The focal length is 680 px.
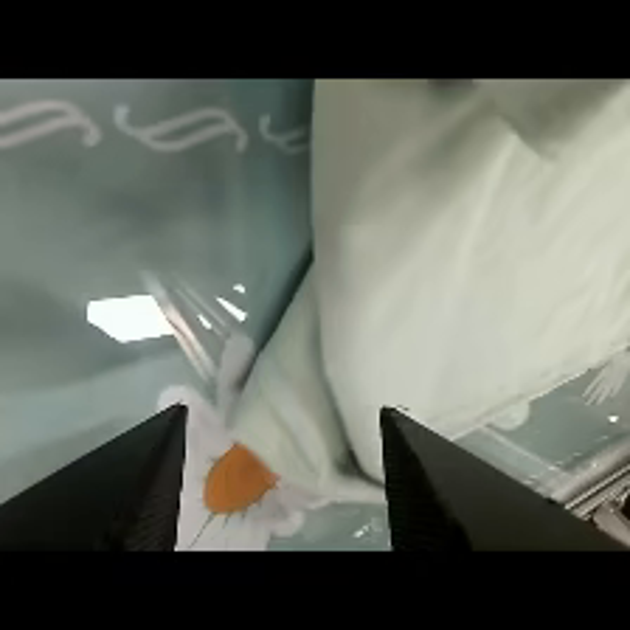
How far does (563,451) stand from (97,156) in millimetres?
406

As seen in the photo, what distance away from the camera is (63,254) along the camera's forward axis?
14.6cm

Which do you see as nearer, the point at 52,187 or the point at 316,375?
the point at 52,187

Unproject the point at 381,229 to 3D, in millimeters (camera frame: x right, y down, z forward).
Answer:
(26, -29, 202)

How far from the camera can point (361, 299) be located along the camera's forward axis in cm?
21.1

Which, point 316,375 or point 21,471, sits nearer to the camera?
point 21,471

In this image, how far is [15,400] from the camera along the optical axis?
0.517 feet

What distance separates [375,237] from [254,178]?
0.163ft

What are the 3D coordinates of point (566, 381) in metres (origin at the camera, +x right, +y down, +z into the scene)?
(0.151, 0.030, 0.374)

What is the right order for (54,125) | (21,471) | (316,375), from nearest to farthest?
1. (54,125)
2. (21,471)
3. (316,375)

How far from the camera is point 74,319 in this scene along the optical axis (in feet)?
0.51

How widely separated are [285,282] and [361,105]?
5.3 cm

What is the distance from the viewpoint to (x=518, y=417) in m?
0.37

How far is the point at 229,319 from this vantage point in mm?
188

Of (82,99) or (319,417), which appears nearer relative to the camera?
(82,99)

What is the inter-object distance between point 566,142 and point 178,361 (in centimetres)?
16.3

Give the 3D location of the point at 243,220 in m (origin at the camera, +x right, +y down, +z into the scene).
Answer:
(-0.013, -0.027, 0.173)

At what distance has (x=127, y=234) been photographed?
15.3 centimetres

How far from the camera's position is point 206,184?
6.30 inches

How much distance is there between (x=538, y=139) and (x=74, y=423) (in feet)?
0.58

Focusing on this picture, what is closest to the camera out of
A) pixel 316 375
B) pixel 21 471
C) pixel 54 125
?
pixel 54 125

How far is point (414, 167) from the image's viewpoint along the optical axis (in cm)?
19.7
